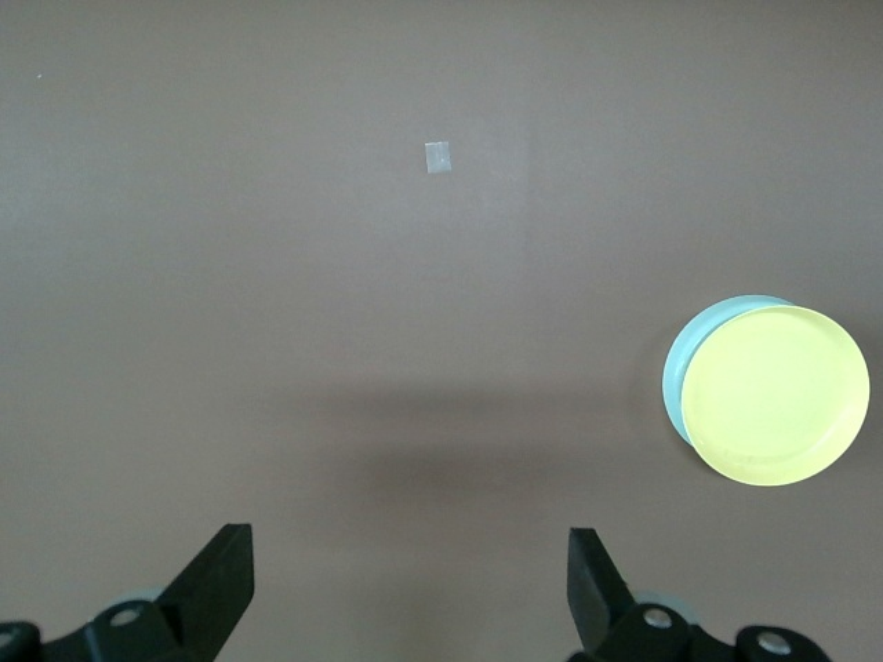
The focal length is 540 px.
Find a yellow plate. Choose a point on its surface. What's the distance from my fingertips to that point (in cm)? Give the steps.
Where the fingertips would meet: pixel (412, 539), depth ~ 16.4 cm
Yellow plate: pixel (777, 382), depth ~ 47.8 cm
Ahead = object depth - fingertip depth = 47.8 - 16.4 = 31.4 cm
Right of the fingertips ~ 30.9 cm
Down from the fingertips ~ -2.1 cm
Distance = sqrt(ahead**2 + right**2 + down**2) = sqrt(31.4**2 + 30.9**2 + (-2.1)**2) = 44.1 cm
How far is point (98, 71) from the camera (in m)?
0.54
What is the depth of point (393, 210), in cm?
54.7
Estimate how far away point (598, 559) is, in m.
0.13
